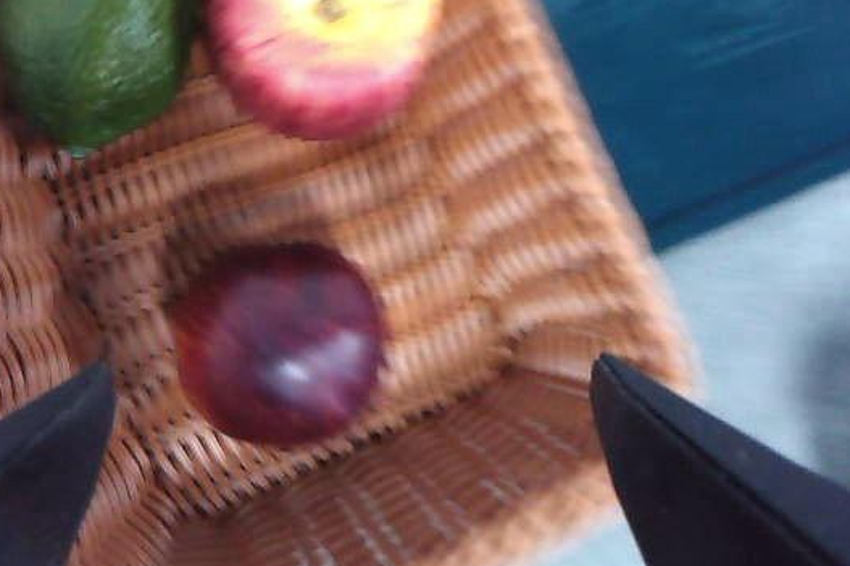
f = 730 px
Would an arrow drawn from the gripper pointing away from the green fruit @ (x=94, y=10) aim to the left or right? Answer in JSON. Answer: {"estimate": "right"}
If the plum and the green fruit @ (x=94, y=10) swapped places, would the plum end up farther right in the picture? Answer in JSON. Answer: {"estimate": "no"}
